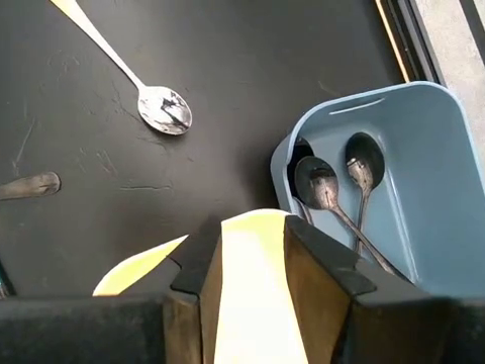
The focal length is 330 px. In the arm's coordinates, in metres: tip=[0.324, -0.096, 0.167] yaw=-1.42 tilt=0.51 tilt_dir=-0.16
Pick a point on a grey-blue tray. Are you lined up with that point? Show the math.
Grey-blue tray: at (425, 173)
Where the gripper would land: (200, 227)
Error right in the picture: about 0.189 m
Error up in the picture: about 0.047 m
Picture right, in the arm's axes = (cos(yaw), sin(yaw)) = (cos(-1.42), sin(-1.42)) = (0.150, -0.989)
Picture up, in the arm's axes = (-sin(yaw), cos(yaw)) = (0.989, 0.150)
Move = error right * picture right + error up * picture up = 0.189 * (0.150, -0.989) + 0.047 * (0.989, 0.150) = (0.075, -0.180) m
Target = tip + move = (0.324, -0.096) + (0.075, -0.180) = (0.399, -0.276) m
Distance to move = sqrt(0.075^2 + (-0.180)^2) = 0.195 m
Lined up (within 0.02 m)? 0.195 >= 0.02, so no
